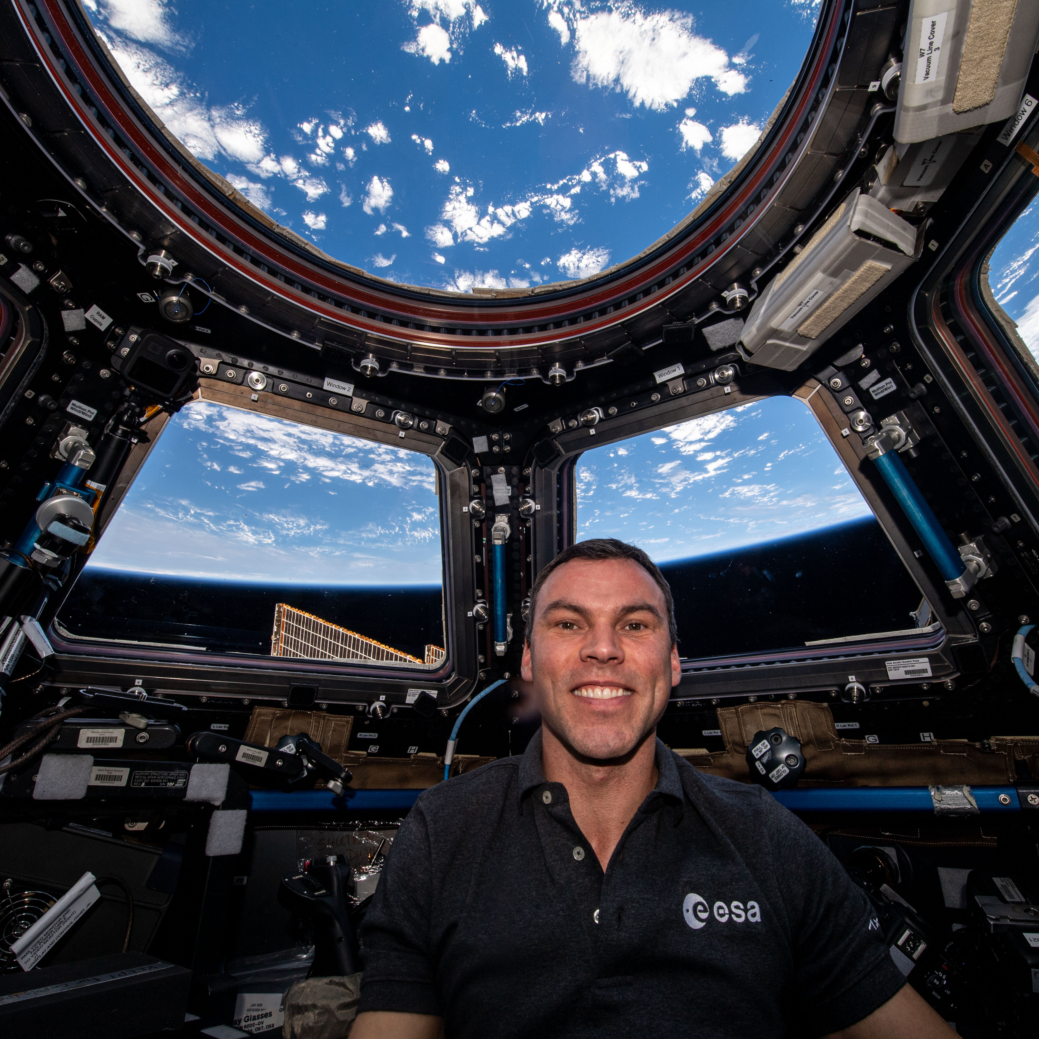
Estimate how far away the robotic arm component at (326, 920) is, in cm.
82.3
